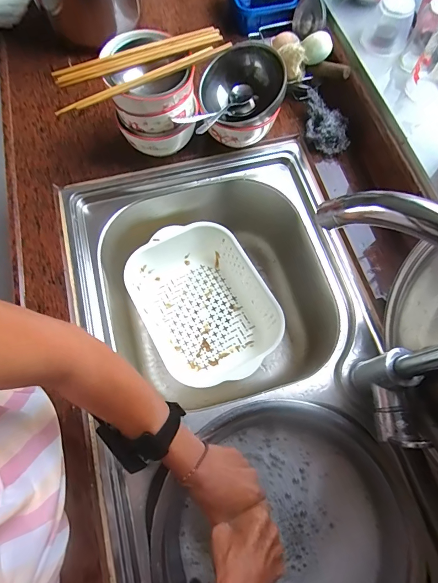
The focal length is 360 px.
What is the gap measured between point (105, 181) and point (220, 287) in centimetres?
30.5

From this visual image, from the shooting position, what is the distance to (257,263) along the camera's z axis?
30.75 inches

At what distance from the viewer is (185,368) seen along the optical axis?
68.4 centimetres

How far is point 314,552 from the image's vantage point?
47.9 centimetres

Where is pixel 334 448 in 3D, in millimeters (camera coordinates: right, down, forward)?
(167, 226, 516)

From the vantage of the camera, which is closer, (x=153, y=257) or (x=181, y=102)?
(x=181, y=102)

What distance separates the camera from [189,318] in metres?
0.730

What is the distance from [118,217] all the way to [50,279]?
0.171m

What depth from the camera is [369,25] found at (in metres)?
0.591

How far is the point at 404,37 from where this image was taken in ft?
1.907

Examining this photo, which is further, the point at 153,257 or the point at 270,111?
the point at 153,257

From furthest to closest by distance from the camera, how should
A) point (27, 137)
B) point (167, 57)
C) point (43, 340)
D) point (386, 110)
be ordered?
point (27, 137) → point (386, 110) → point (167, 57) → point (43, 340)

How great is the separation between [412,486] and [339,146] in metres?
0.532

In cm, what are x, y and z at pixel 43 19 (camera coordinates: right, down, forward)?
(-39.1, -61.0, 80.0)

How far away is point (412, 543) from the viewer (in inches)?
18.19

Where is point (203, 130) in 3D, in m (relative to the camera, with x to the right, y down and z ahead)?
(-0.023, -0.237, 0.525)

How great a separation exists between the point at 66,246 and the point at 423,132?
0.611 m

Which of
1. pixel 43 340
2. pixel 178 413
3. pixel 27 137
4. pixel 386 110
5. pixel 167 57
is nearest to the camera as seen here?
pixel 43 340

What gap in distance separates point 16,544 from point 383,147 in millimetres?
653

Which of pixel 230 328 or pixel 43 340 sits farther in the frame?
pixel 230 328

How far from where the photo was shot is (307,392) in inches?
19.73

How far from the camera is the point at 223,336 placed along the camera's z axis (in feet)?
2.344

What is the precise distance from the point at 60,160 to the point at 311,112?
444 millimetres
